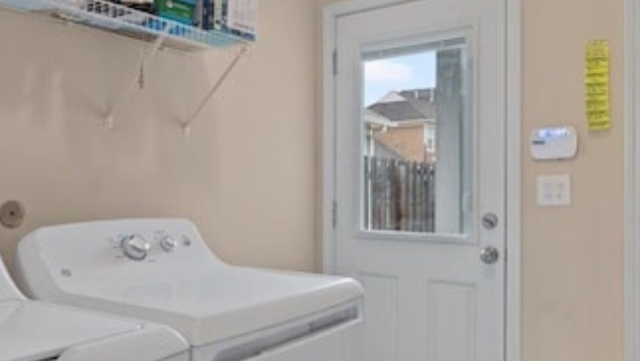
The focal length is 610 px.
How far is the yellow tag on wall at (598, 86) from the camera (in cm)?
220.5
